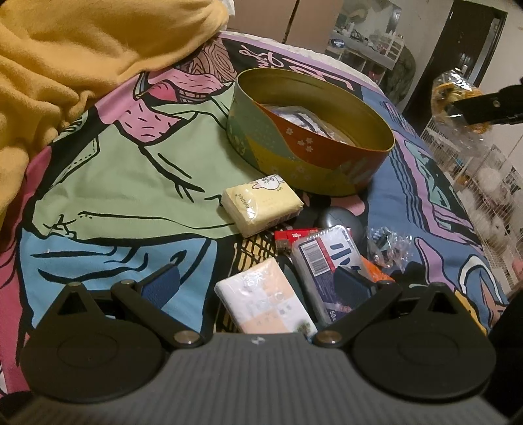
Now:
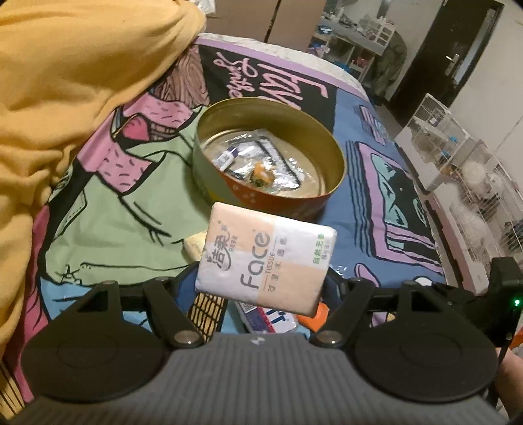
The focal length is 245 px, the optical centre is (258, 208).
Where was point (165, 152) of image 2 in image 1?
[196, 112]
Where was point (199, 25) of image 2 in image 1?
[224, 19]
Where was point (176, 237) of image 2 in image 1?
[210, 193]
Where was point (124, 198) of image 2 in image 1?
[147, 148]
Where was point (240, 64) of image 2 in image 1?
[266, 56]
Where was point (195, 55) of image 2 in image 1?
[219, 45]
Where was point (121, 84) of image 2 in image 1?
[148, 51]
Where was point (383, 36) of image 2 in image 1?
[393, 50]
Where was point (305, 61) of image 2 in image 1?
[327, 61]
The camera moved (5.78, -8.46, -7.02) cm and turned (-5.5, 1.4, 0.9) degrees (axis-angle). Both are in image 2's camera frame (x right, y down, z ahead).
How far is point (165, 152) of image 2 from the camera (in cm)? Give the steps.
Same point in image 1: (196, 112)
Lens distortion: too large to triangulate
Depth by eye ≈ 41.5 cm
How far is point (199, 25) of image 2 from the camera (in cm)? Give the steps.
Same point in image 1: (224, 19)
Lens distortion: too large to triangulate
Depth by eye ≈ 65.1 cm
